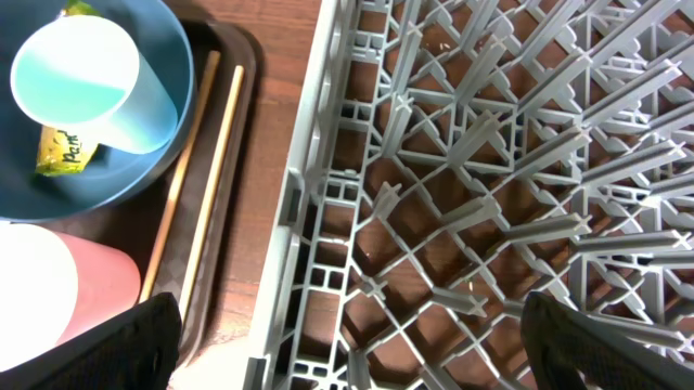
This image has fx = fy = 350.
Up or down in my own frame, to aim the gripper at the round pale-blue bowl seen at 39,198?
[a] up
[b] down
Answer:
[b]
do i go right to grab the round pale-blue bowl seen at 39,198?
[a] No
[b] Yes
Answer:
[a]
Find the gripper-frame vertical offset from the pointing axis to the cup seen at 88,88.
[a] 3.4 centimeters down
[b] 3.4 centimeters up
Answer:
[b]
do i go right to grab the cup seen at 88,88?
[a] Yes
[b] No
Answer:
[b]
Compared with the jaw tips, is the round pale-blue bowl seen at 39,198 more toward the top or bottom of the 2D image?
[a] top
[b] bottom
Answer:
[a]
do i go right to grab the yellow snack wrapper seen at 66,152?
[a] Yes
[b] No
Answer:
[b]
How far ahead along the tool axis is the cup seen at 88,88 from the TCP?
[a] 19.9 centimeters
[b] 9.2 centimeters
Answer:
[a]
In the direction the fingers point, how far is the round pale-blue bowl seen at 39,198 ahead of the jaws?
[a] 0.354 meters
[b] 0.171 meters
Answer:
[b]
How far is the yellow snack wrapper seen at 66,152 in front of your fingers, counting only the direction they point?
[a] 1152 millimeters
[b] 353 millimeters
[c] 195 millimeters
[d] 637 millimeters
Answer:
[c]
